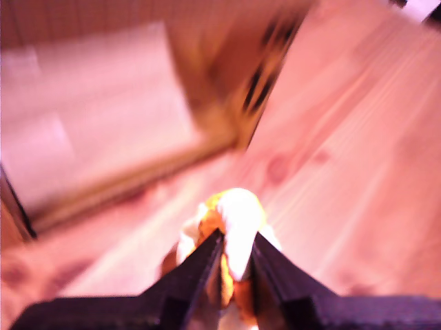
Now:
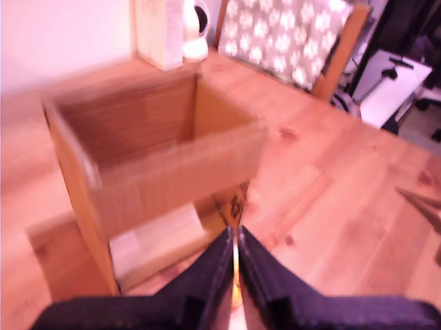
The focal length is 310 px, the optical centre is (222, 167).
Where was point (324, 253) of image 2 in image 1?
[375, 178]
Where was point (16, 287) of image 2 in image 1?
out of view
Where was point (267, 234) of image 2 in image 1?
[289, 145]
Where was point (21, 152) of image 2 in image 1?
out of view
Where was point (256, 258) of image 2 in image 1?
on the gripper
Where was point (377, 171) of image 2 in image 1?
[431, 73]
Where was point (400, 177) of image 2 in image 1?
out of view
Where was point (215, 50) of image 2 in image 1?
out of view
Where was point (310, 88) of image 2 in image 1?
out of view
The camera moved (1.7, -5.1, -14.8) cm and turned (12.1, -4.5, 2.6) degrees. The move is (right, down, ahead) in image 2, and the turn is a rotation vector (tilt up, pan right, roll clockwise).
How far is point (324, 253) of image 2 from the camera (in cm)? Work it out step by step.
In image 1: (375, 178)
Lens distortion: small
With the camera's turn undone = (375, 178) rotated by (-12.1, 4.5, -2.6) degrees = (414, 239)
Disparity in x = 414 − 324 = 90 px
Pixels from centre = 414 − 222 = 192 px
Depth = (focal length × move right − pixels from centre × move ahead) / disparity = (310 × 1.7 − 192 × (-14.8)) / 90 = (527 − (-2841.6)) / 90 = 3368.6 / 90 = 37.4 cm
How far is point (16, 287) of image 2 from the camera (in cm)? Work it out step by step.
In image 1: out of view, so can't triangulate
Depth by eye ≈ 30.5 cm
